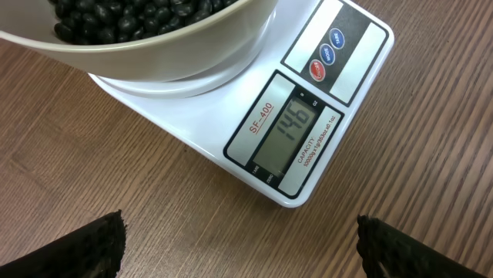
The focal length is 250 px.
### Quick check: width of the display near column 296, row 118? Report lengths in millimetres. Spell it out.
Twenty millimetres.

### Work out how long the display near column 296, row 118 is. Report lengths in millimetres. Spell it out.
Fifty-one millimetres.

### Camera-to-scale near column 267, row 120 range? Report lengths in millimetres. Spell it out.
One hundred sixty-three millimetres.

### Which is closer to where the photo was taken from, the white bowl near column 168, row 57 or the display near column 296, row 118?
The white bowl.

